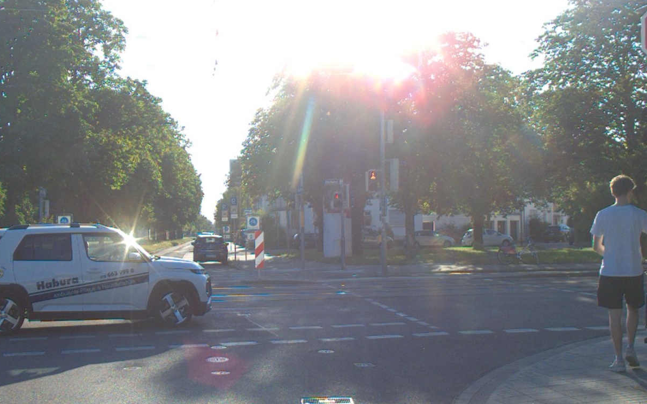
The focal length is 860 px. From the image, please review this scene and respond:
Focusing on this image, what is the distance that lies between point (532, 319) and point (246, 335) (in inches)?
187

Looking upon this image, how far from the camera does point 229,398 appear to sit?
7998 millimetres

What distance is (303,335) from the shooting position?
12.3 metres

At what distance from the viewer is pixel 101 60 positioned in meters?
51.7

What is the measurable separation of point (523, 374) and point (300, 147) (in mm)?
35165

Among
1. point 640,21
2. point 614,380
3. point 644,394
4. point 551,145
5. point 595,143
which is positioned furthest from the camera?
point 551,145

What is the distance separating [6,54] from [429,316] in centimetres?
2701

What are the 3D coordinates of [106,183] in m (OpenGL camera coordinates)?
(-13.77, 1.14, -54.05)

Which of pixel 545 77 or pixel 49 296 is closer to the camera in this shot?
pixel 49 296

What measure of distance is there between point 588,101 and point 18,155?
2308 centimetres

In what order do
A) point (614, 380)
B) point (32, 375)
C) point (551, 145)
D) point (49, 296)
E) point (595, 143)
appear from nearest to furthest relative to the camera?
point (614, 380), point (32, 375), point (49, 296), point (595, 143), point (551, 145)

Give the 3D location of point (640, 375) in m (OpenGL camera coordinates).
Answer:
(3.06, -1.60, -8.55)

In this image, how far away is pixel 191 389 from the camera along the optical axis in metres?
8.47

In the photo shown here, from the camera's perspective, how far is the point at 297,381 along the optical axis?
8.93 m

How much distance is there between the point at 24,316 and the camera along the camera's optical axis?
41.5 ft

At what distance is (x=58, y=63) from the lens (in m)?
36.7

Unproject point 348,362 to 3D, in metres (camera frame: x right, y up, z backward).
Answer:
(0.30, -1.80, -10.16)

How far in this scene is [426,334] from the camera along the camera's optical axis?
40.5ft

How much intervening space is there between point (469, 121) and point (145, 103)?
2027cm

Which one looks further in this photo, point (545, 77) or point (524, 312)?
point (545, 77)

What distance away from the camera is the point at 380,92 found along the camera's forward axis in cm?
3472

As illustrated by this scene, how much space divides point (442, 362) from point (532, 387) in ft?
5.99
